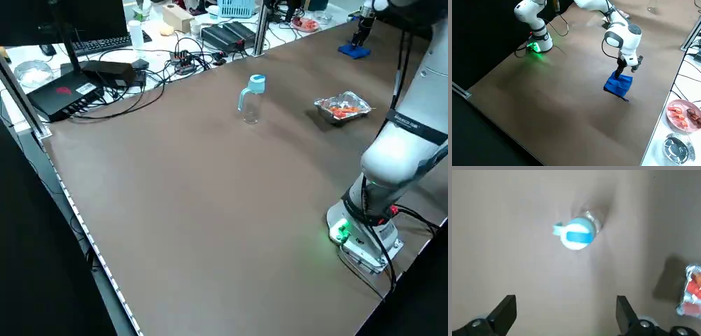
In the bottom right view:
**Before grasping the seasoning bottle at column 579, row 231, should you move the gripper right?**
yep

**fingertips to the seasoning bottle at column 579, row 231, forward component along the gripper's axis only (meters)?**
0.192

